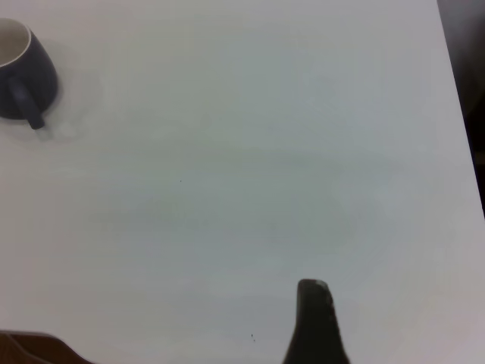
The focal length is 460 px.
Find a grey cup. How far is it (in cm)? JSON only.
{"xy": [26, 72], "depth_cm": 51.5}
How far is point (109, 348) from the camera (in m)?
0.447
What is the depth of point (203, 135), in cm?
56.6
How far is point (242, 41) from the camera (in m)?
0.642
